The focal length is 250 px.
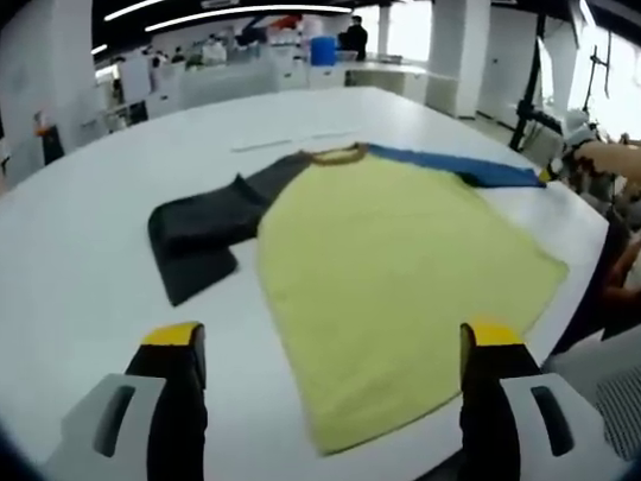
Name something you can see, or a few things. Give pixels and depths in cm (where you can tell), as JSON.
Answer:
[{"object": "dark grey sleeve", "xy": [202, 232], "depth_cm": 27.3}, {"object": "blue sleeve", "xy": [463, 166], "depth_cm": 42.2}, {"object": "white table", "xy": [71, 285]}, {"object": "yellow T-shirt", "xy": [380, 261], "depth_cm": 26.1}]

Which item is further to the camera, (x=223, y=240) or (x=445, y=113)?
(x=445, y=113)

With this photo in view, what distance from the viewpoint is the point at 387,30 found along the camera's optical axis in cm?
424.7

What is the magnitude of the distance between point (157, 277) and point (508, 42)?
17.733 ft

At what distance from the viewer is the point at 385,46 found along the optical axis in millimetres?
4519

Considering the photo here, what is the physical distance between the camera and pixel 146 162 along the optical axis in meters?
0.480

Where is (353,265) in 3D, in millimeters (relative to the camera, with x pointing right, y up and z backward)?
(33, -26, -258)

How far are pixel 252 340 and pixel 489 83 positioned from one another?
5385mm

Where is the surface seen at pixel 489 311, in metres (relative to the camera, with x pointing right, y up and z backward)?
(0.169, -0.076, -0.207)

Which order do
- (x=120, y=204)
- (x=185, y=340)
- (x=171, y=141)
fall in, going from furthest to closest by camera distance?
(x=171, y=141) > (x=120, y=204) > (x=185, y=340)

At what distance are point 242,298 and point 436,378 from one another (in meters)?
0.188

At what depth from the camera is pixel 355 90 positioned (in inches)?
38.87

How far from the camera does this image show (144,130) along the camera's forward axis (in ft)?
2.317

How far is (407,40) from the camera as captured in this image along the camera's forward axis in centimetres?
395.0

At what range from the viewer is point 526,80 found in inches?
99.25

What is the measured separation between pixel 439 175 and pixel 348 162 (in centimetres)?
16.4

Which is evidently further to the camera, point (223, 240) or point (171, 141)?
point (171, 141)

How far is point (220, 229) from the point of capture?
28.1 centimetres
